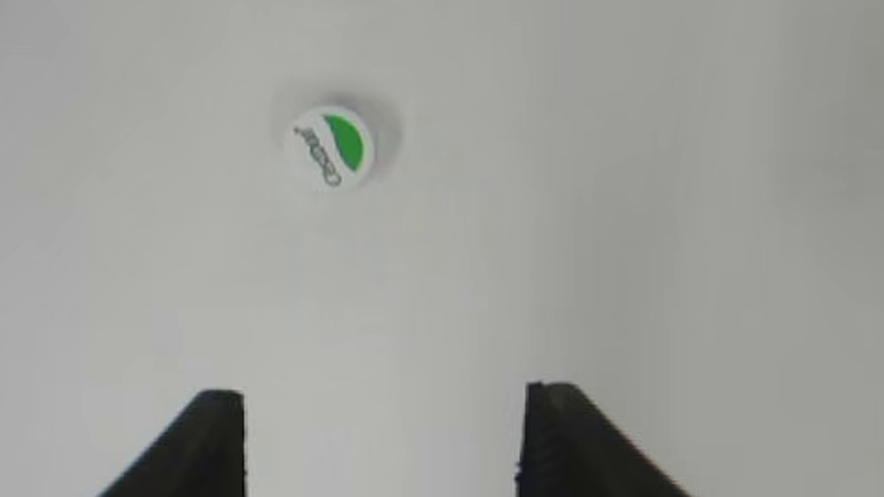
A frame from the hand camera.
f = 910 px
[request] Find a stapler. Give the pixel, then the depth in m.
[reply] I don't see a stapler.
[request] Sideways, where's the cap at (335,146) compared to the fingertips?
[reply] The off-center distance of the cap at (335,146) from the gripper centerline is 0.013 meters to the left.
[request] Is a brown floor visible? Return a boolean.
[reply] False
